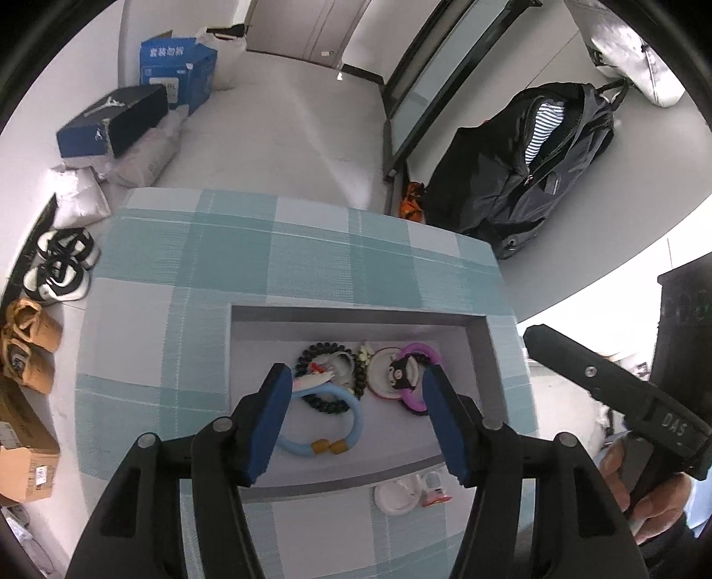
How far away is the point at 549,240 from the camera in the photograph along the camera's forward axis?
0.421m

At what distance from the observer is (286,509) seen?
0.467ft

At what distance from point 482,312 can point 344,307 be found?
206 millimetres

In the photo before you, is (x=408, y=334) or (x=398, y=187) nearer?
(x=408, y=334)

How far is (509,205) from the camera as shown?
1.329 feet

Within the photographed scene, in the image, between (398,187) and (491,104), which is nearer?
(491,104)

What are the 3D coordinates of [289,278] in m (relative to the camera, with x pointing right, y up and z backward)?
(-0.053, 0.020, -0.214)

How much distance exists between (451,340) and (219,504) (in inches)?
8.49

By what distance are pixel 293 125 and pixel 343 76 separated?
1086mm

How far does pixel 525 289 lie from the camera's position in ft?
1.552

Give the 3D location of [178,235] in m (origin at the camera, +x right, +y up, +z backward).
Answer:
(-0.146, 0.056, -0.187)

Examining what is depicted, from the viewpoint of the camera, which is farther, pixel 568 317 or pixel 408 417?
pixel 568 317

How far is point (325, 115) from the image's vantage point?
3.815 feet

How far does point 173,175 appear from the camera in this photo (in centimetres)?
67.9

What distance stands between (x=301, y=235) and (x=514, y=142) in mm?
320

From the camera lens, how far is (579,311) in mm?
420

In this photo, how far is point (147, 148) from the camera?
1.771ft
